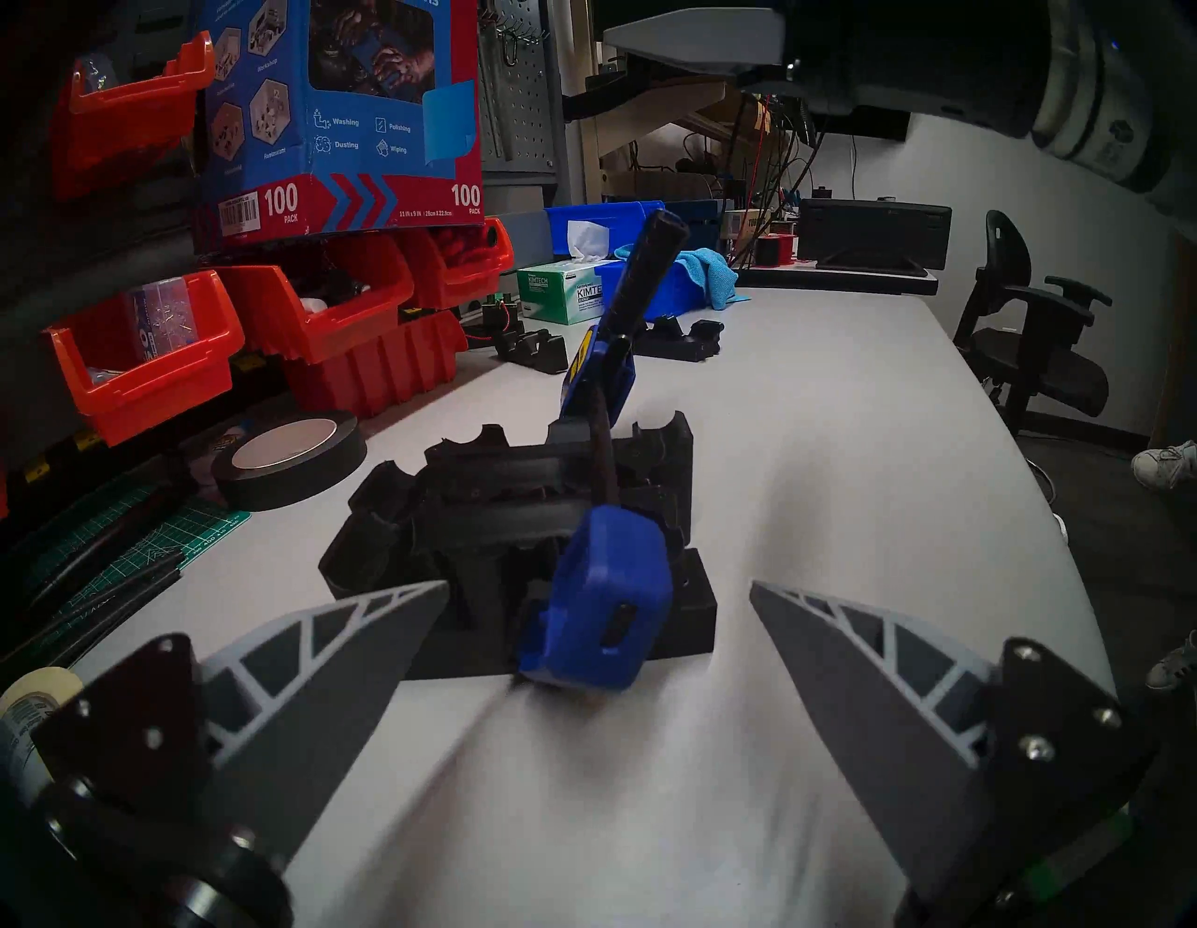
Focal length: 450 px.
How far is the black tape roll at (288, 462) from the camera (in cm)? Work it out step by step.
Actual size ≈ 10.3 cm
Edges: (219, 488), (360, 433)
Apparent size = √((360 - 219)² + (488 - 433)²) = 151 px
Depth = focal length × actual size / apparent size = 450 × 10.3 / 151 = 30.7 cm
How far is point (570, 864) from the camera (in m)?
0.111
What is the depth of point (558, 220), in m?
0.735
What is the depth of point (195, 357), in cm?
22.1
